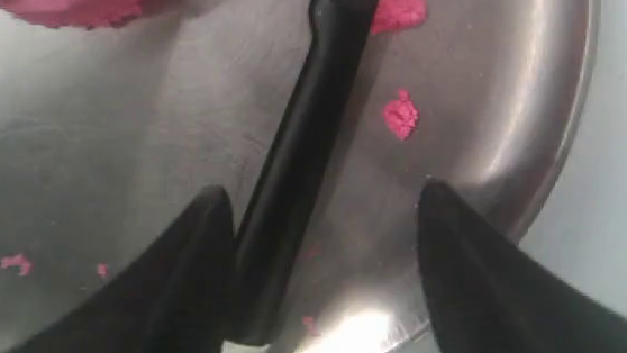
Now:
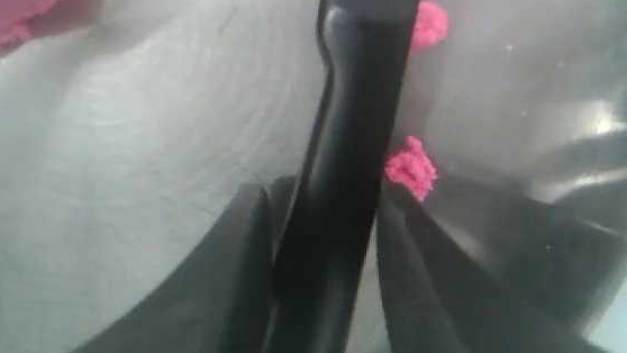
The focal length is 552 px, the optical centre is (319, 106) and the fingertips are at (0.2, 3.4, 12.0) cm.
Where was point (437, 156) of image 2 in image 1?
[419, 103]
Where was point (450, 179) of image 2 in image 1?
[427, 119]
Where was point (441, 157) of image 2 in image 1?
[421, 104]
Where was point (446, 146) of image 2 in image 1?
[425, 96]
